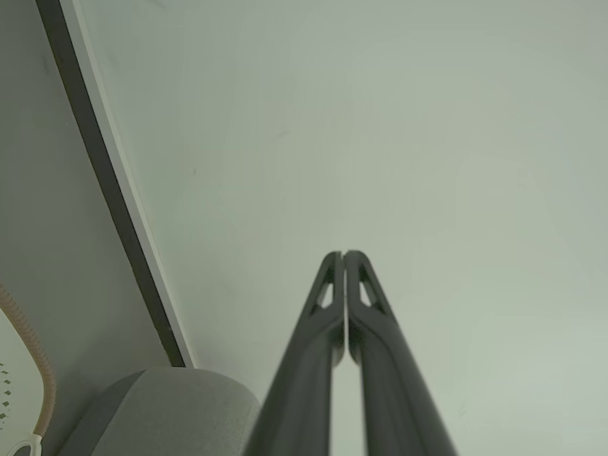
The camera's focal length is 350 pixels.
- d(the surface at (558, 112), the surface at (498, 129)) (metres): 0.100
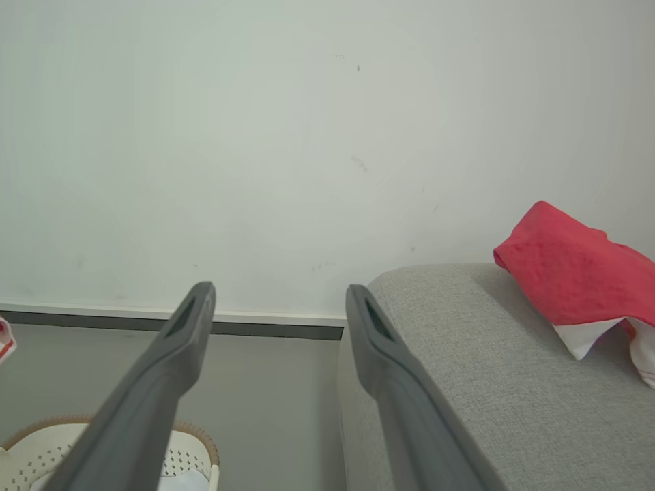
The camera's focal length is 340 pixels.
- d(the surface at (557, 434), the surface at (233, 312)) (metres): 0.687
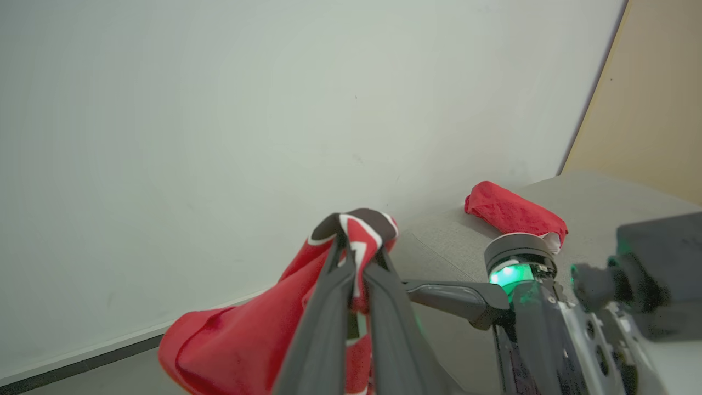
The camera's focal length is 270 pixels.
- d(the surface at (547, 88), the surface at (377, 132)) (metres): 0.925
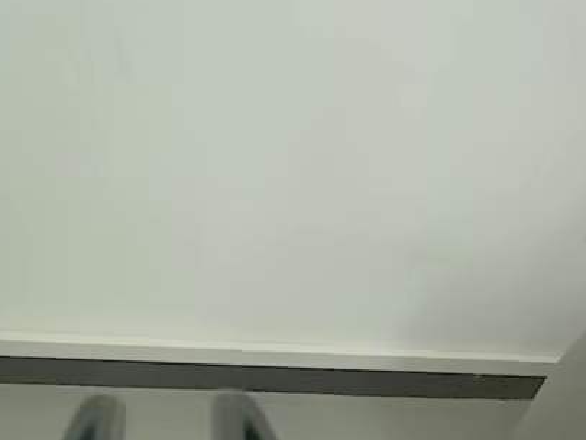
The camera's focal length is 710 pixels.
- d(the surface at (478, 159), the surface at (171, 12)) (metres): 0.360
